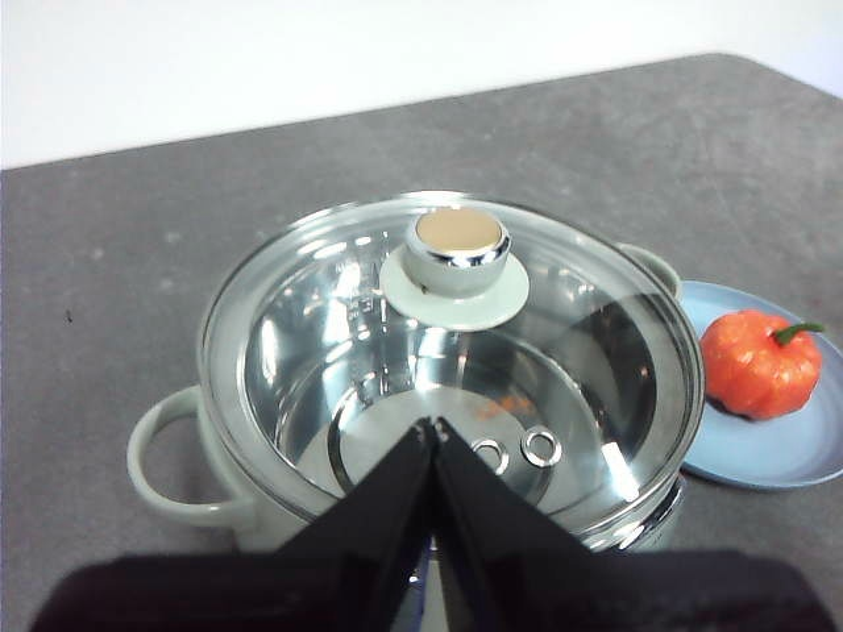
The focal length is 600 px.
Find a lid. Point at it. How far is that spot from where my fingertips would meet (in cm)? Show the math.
Where the fingertips would meet: pixel (431, 437), depth ≈ 13.3 cm
Lid: pixel (574, 395), depth ≈ 36.3 cm
Ahead = object depth - fingertip depth = 36.3 - 13.3 = 23.0 cm
Right of the fingertips ≈ 8.7 cm
Down from the fingertips ≈ 2.1 cm
Straight-line distance = √(ahead² + right² + down²) = √(23.0² + 8.7² + 2.1²) = 24.7 cm
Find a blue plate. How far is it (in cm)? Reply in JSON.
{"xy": [788, 450], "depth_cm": 41.7}
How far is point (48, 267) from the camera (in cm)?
53.3
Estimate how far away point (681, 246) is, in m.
0.60
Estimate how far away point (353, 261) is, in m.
0.37
